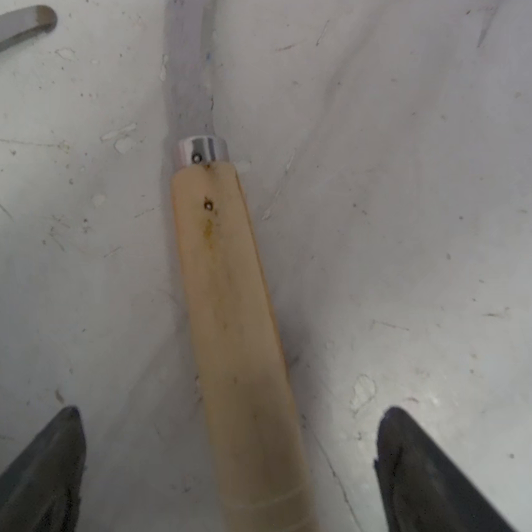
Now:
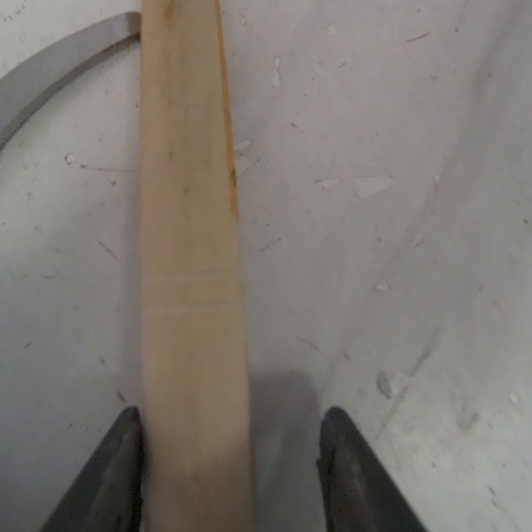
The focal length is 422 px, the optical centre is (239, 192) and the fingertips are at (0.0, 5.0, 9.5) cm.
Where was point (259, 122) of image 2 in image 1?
[145, 109]
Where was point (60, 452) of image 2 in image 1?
out of view
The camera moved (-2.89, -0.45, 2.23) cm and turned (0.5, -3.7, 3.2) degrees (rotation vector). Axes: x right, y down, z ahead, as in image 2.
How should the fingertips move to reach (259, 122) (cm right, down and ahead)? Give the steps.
Match in image 1: (145, 109)
Lens distortion: small
Corrected for the turn = (145, 109) rotated by (-0.5, 3.7, -3.2) degrees = (169, 118)
Disparity in x = 169 - 259 = -90 px
Pixels from centre = 169 - 239 = -70 px
Depth = (focal length * move right - pixels from centre * move ahead) / disparity = (422 * (-2.89) - (-70) * 2.23) / (-90) = (-1219.58 - (-156.1)) / (-90) = -1063.48 / (-90) = 11.8 cm
Right of the camera: about 0.6 cm
Down from the camera: about -1.8 cm
From the fingertips = (right, down, depth) - fingertips = (0.6, -1.8, 11.8) - (0.0, 5.0, 9.5) = (0.6, -6.8, 2.3) cm
Between the fingers? no
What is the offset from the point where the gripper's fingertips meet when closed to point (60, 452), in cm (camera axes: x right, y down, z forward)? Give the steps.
Match in image 1: out of view, so can't triangulate
Depth by eye: about 10.4 cm
Right of the camera: about -4.4 cm
Down from the camera: about 6.0 cm
From the fingertips = (right, down, depth) - fingertips = (-4.4, 6.0, 10.4) - (0.0, 5.0, 9.5) = (-4.4, 1.0, 0.9) cm
Between the fingers? maybe
